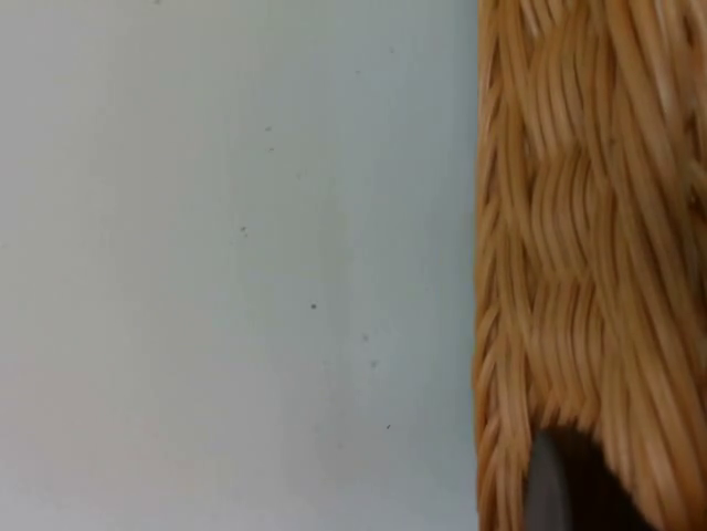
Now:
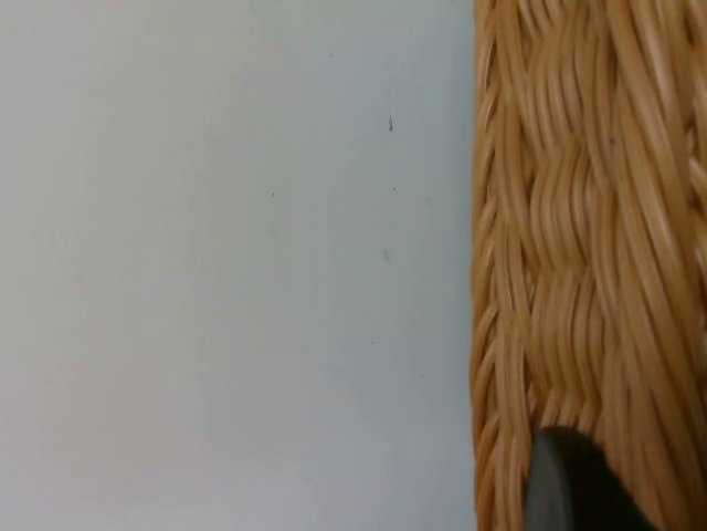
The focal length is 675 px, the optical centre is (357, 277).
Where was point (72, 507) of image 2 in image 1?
out of view
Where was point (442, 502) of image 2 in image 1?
out of view
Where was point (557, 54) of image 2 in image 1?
moved
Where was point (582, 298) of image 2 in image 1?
moved
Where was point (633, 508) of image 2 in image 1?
on the gripper
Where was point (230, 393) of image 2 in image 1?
out of view
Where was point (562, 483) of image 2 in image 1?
on the gripper
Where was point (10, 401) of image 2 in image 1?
out of view
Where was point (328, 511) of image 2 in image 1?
out of view
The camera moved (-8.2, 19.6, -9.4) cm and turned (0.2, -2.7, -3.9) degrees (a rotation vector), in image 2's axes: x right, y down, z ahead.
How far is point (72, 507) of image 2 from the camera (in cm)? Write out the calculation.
Match in image 1: out of view, so can't triangulate
Estimated depth ≈ 22.4 cm
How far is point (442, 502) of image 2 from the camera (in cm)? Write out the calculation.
Match in image 1: out of view, so can't triangulate
Estimated depth ≈ 30.5 cm
